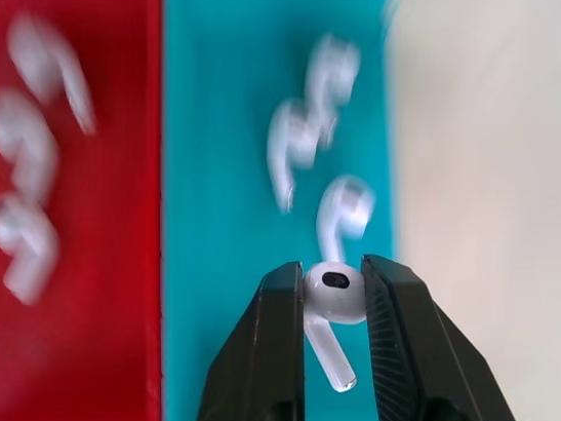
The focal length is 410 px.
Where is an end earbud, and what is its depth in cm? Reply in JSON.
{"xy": [346, 208], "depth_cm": 15.6}
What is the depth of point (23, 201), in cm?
15.2
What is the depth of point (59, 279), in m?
0.15
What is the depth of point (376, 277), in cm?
8.3
